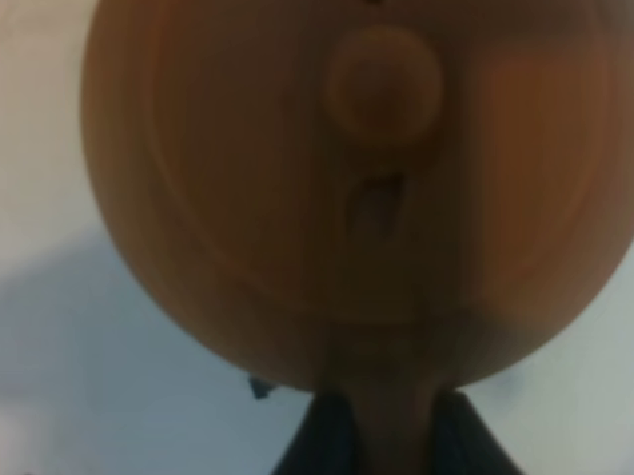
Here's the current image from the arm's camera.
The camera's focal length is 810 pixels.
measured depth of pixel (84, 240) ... 0.185 metres
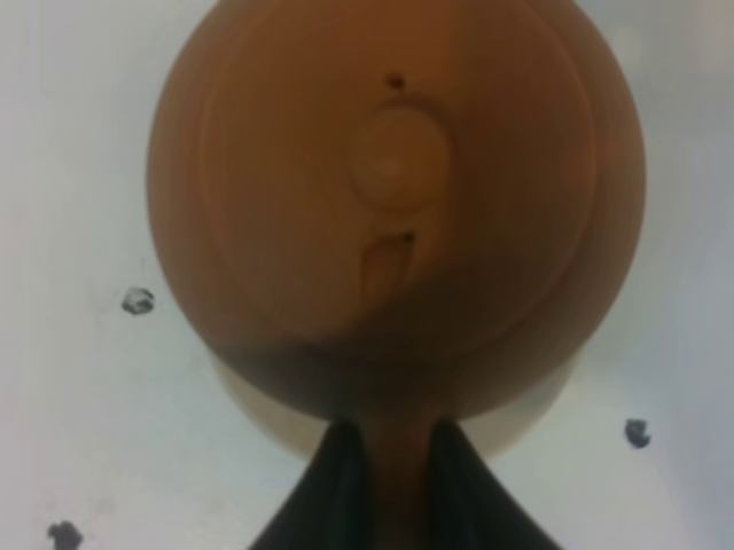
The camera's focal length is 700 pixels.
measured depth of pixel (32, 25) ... 0.202 metres
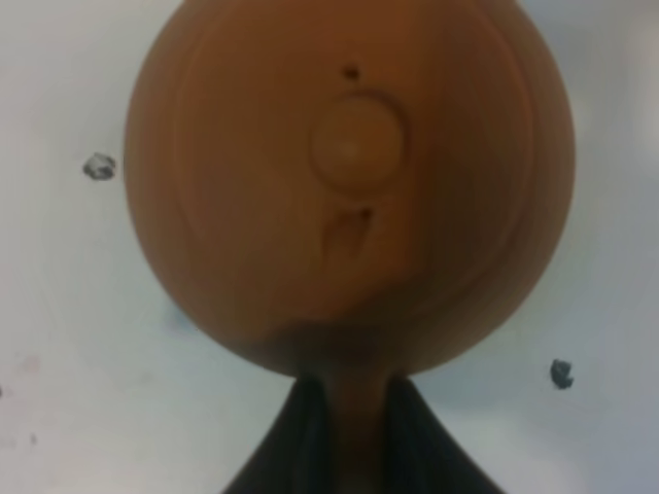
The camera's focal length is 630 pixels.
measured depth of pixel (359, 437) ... 0.104 metres
